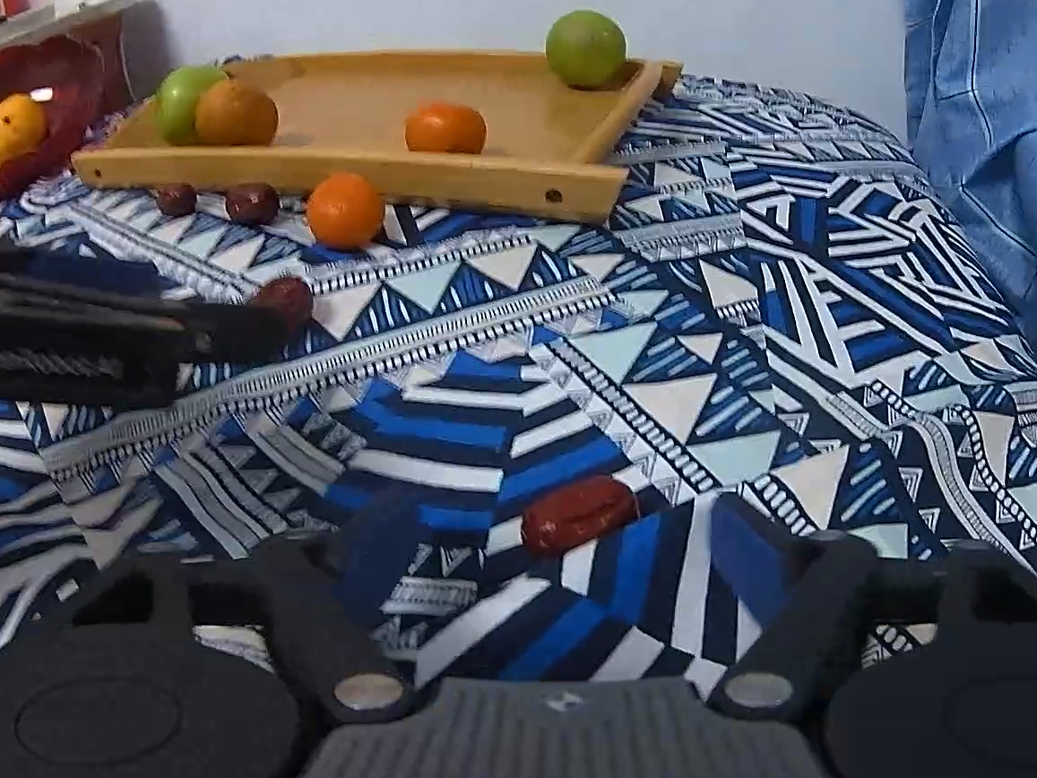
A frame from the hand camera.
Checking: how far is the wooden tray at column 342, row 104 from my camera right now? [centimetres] 44.9 cm.
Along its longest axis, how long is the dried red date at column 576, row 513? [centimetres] 3.1 cm.
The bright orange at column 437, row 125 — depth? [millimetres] 310 mm.
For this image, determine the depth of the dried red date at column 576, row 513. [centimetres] 16.2 cm.
